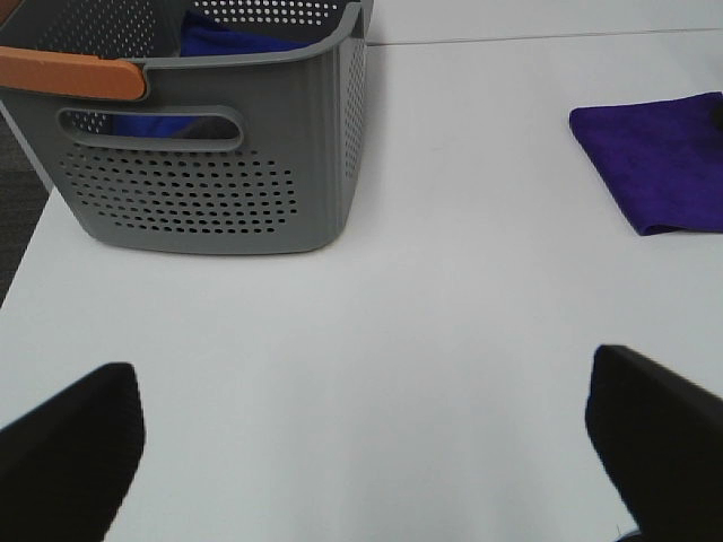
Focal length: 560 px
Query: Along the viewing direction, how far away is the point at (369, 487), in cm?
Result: Depth: 35.3 cm.
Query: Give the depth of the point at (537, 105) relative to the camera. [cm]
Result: 62.0 cm.
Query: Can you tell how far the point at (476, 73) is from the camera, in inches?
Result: Somewhere near 25.9 in.
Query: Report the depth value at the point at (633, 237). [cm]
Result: Roughly 49.1 cm.
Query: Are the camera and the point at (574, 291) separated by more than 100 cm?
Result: No
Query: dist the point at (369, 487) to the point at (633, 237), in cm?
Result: It comes to 31.3 cm.
